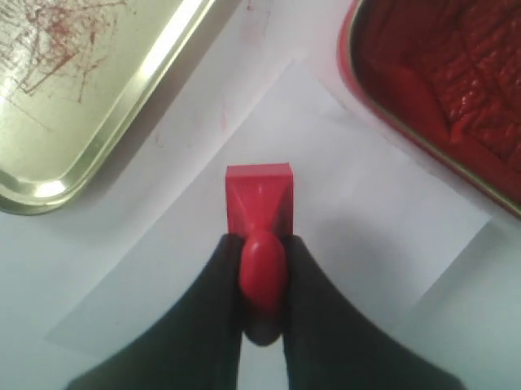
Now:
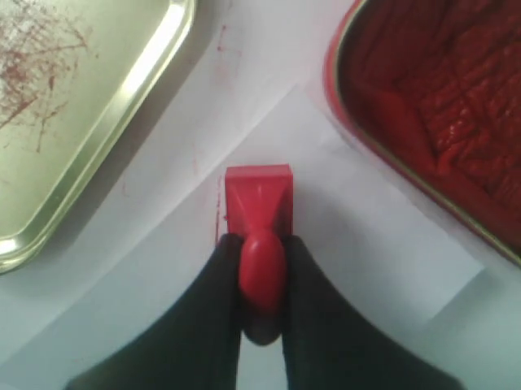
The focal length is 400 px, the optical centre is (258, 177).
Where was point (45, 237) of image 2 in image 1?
[85, 181]
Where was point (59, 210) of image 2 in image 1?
[98, 156]
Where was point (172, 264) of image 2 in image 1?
[199, 211]
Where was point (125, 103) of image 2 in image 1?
[159, 60]
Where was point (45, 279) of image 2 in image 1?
[84, 220]
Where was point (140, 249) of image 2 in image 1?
[170, 196]
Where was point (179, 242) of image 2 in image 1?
[206, 190]
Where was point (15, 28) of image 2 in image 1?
out of view
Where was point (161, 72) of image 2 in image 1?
[194, 29]
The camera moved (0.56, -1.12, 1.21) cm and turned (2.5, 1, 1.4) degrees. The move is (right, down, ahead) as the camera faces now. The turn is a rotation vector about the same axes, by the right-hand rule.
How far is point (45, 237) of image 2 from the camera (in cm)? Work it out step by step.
In image 1: (85, 181)
Lens distortion: small
Without the rotation = (85, 181) rotated by (-2.5, -1, -1.4) degrees = (77, 203)
Disparity in y = 203 − 237 = -34 px
Pixels from centre = 203 − 177 = 26 px
Depth = (focal length × move down − pixels from centre × move ahead) / disparity = (400 × (-1.12) − 26 × 1.21) / (-34) = (-448 − 31.46) / (-34) = -479.46 / (-34) = 14.1 cm
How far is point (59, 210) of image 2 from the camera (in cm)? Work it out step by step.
In image 1: (98, 156)
Lens distortion: small
Without the rotation = (98, 156) rotated by (-2.5, -1, -1.4) degrees = (90, 177)
Disparity in y = 177 − 210 = -33 px
Pixels from centre = 177 − 177 = 0 px
Depth = (focal length × move down − pixels from centre × move ahead) / disparity = (400 × (-1.12) − 0 × 1.21) / (-33) = (-448 − 0) / (-33) = -448 / (-33) = 13.6 cm
